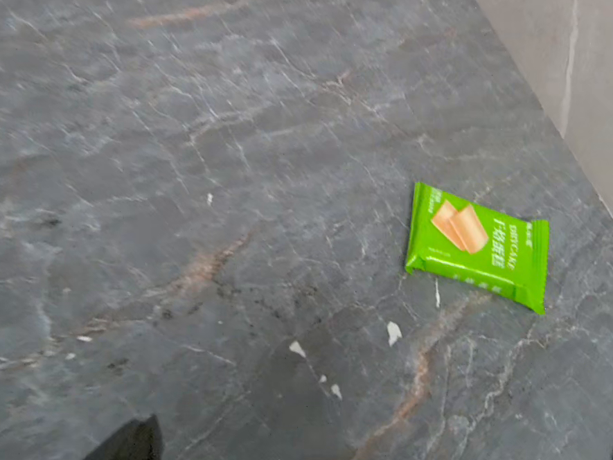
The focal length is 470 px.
Question: Estimate the true distance between pixel (408, 343) and pixel (233, 254). Give it in centimetres. Round it. Return JSON.
Answer: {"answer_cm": 10}

Question: What is the true 3D distance from pixel (28, 203) to pixel (361, 304), in centimetres? Round it. Return JSON.
Answer: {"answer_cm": 16}

Question: 30 cm — is pixel (150, 254) closer than that to the camera? Return JSON.
Answer: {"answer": true}

